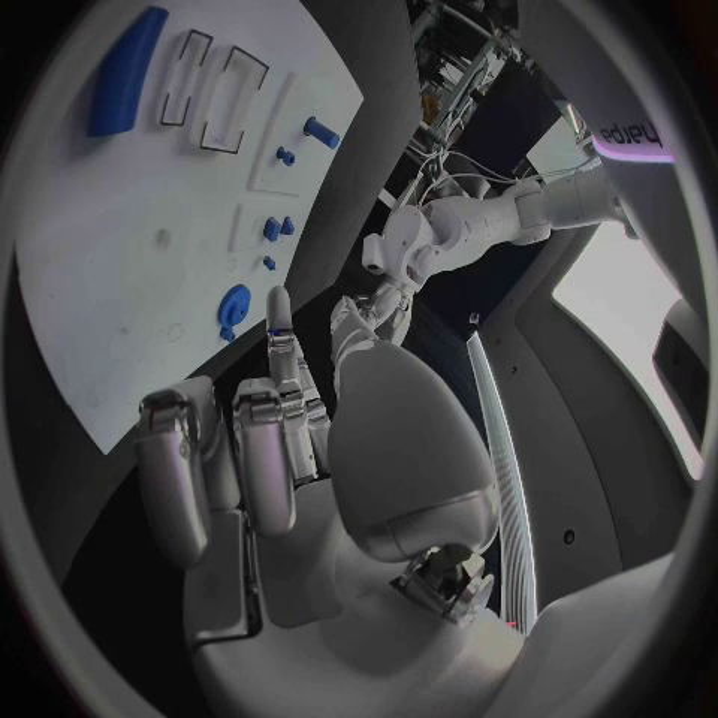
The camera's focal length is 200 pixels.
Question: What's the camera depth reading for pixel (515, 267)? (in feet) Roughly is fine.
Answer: 7 ft

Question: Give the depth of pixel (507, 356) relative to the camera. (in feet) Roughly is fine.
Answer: 6 ft

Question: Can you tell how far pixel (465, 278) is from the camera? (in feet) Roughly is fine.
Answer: 8 ft

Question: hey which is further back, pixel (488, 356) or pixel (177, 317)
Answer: pixel (488, 356)

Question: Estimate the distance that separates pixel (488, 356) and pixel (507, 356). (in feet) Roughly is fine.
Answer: 1 ft

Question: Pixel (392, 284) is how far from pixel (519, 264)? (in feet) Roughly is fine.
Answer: 10 ft

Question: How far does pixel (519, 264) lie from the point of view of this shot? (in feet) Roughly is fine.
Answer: 7 ft

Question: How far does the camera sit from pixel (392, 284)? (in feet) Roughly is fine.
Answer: 1 ft

